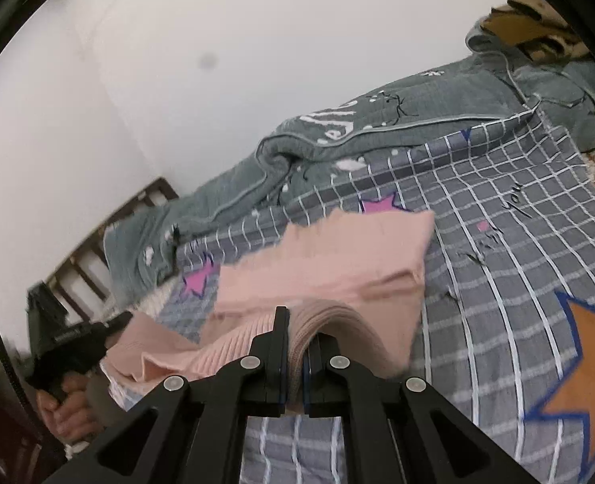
Tell me which of pixel 283,153 and pixel 424,279 sits nearer to the lens.
Pixel 424,279
Measure how far pixel 189,126 and pixel 501,196 are from each other. Use mm.
1166mm
Give me the depth of pixel 501,196. Use mm.
278mm
Could you tell me how far apart pixel 364,300 and pixel 283,153 really are? Use mm.
428mm
camera to pixel 189,126 distance pls
Use mm.
976mm
